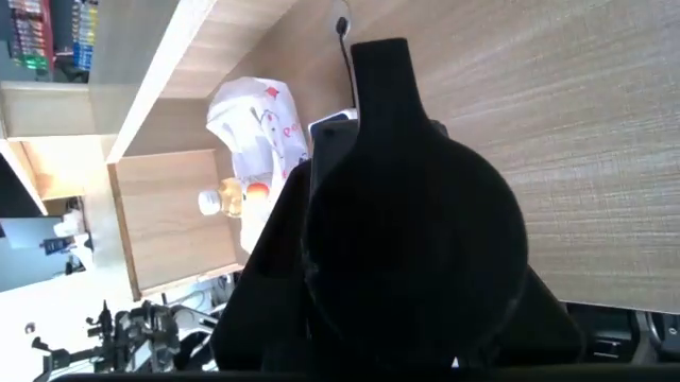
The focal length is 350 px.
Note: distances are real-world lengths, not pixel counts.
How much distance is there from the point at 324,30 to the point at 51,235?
2079mm

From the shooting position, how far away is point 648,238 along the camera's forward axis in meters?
0.26

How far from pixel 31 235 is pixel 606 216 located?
2.41 m

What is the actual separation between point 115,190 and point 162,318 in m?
1.30

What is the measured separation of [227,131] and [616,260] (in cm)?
61.9

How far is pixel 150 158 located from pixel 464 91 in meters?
0.75

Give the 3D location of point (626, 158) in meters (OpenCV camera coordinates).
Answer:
(0.222, -0.024, 0.266)

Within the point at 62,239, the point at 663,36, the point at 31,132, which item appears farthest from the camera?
the point at 62,239

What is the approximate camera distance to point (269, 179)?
0.61 m

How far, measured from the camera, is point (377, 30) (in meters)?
0.45

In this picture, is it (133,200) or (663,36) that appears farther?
(133,200)

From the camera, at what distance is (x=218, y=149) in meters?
0.92

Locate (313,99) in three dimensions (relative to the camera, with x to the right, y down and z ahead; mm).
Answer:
(-40, -148, 572)

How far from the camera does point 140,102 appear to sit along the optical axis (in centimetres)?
44.1

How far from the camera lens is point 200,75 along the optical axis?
2.523ft

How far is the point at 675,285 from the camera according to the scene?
25.3 centimetres

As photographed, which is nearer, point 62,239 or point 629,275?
point 629,275

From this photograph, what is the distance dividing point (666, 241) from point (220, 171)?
0.87 meters

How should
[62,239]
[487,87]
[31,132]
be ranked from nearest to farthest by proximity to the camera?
[487,87], [31,132], [62,239]

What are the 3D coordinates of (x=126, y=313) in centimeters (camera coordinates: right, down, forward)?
(-111.0, 65.5, 181.4)

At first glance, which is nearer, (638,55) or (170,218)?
(638,55)

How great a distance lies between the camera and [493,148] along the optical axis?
1.139 ft

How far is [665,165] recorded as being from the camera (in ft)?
0.82
